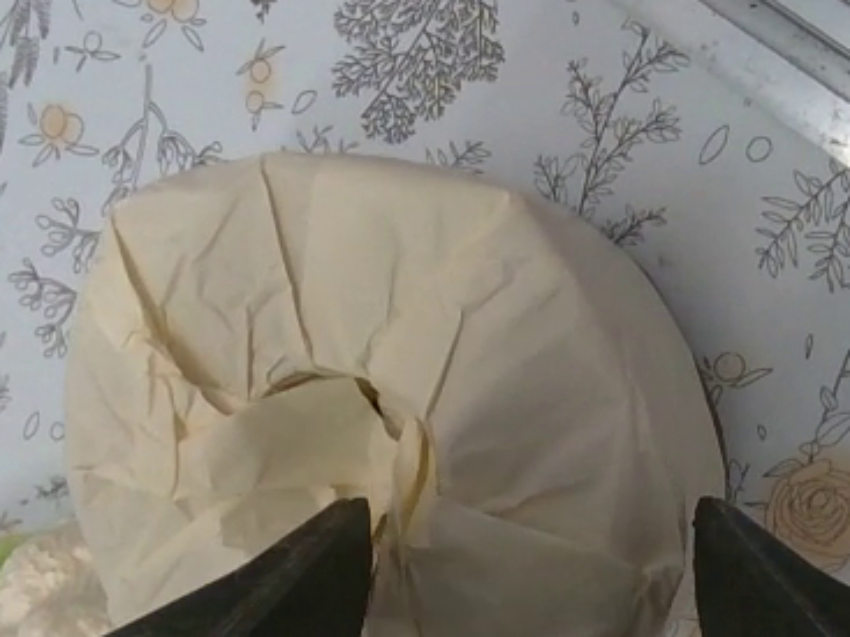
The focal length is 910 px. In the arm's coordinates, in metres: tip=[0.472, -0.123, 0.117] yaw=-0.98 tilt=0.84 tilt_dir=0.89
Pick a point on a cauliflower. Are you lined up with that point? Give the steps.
Cauliflower: pixel (40, 614)
Going straight down, the gripper lands at: (529, 523)
Gap right in the picture: about -0.126 m
Gap up in the picture: about -0.033 m
Picture right, in the arm's axes = (cos(yaw), sin(yaw)) = (cos(-0.98), sin(-0.98)) = (0.557, -0.830)
Picture up, in the arm's axes = (-sin(yaw), cos(yaw)) = (0.830, 0.557)
Move = gap right * picture right + gap up * picture up = -0.126 * (0.557, -0.830) + (-0.033) * (0.830, 0.557) = (-0.098, 0.086) m
Target = tip + move = (0.472, -0.123) + (-0.098, 0.086) = (0.374, -0.037) m
Length of the move = sqrt((-0.098)^2 + 0.086^2) = 0.130 m
Lined up (within 0.02 m)? 0.130 >= 0.02, so no
